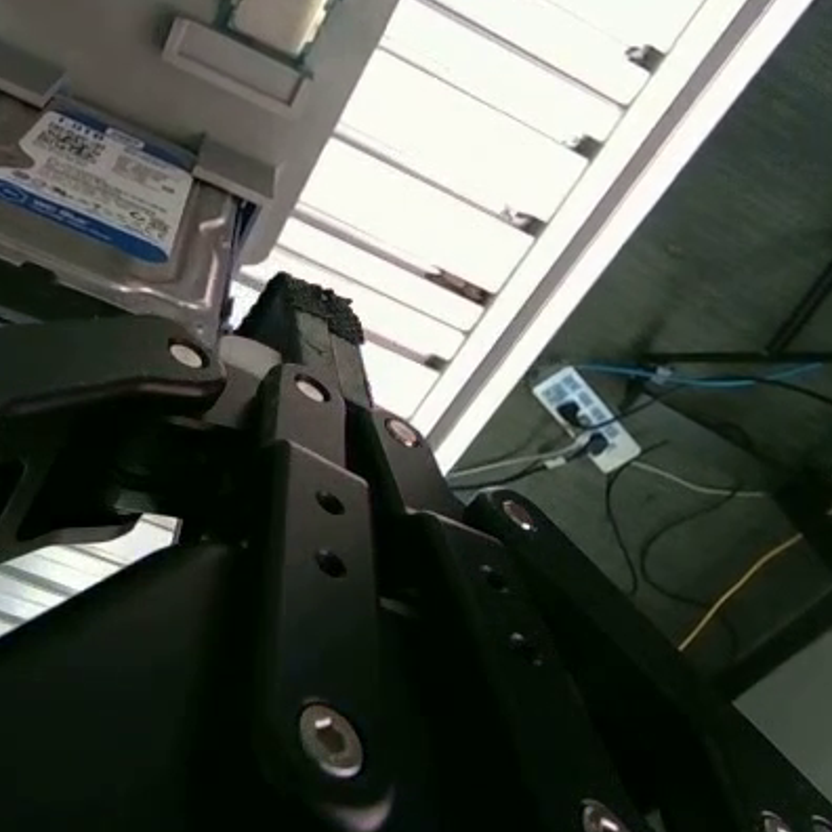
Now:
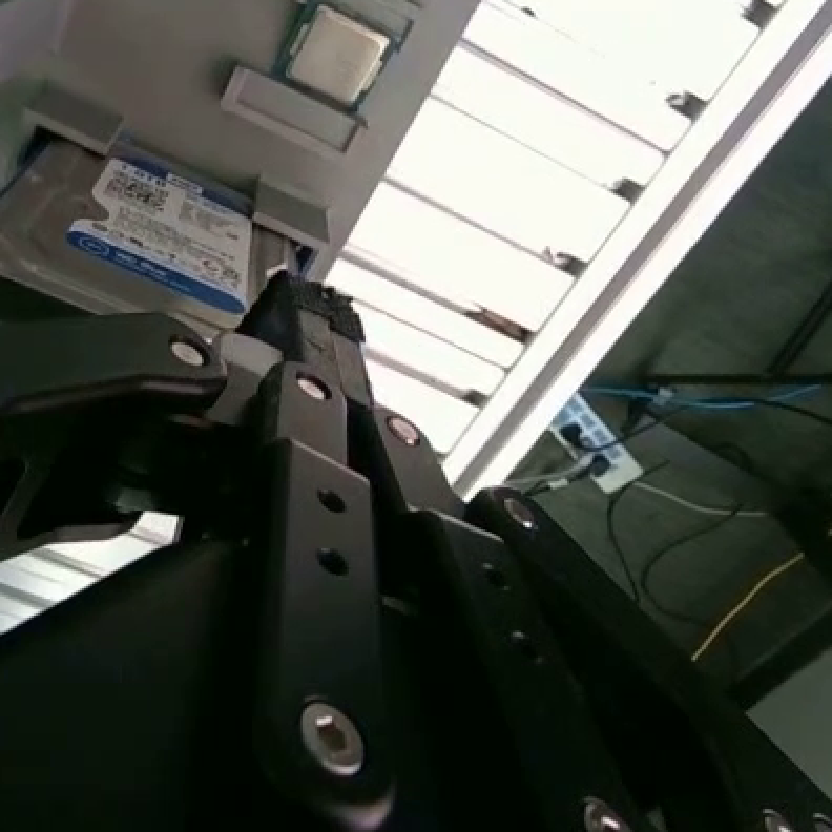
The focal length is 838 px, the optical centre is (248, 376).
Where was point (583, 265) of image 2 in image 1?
[542, 225]
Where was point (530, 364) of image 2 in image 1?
[490, 327]
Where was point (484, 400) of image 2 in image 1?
[444, 364]
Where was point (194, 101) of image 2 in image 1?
[135, 54]
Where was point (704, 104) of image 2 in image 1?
[663, 55]
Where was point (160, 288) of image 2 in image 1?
[79, 237]
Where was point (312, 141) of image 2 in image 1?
[258, 96]
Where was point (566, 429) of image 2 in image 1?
[563, 408]
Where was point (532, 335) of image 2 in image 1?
[492, 297]
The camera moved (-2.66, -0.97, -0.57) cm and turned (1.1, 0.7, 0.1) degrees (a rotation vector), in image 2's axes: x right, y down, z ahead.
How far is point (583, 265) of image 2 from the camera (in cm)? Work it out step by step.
Match in image 1: (542, 225)
Lens distortion: small
With the camera's turn undone = (542, 225) rotated by (-1.1, -0.7, -0.1) degrees = (529, 242)
Parallax in x = 529 − 583 = -54 px
Pixels from centre = 529 − 248 = 281 px
Depth = (focal length × move right − pixels from centre × move ahead) ÷ parallax = (838 × (-2.66) − 281 × (-0.57)) ÷ (-54) = (-2229.08 − (-160.17)) ÷ (-54) = -2068.91 ÷ (-54) = 38.3 cm
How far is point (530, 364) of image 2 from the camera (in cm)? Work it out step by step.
Match in image 1: (490, 327)
Lens distortion: small
With the camera's turn undone = (490, 327) rotated by (-1.1, -0.7, -0.1) degrees = (479, 343)
Parallax in x = 479 − 530 = -51 px
Pixels from centre = 479 − 248 = 231 px
Depth = (focal length × move right − pixels from centre × move ahead) ÷ parallax = (838 × (-2.66) − 231 × (-0.57)) ÷ (-51) = (-2229.08 − (-131.67)) ÷ (-51) = -2097.41 ÷ (-51) = 41.1 cm
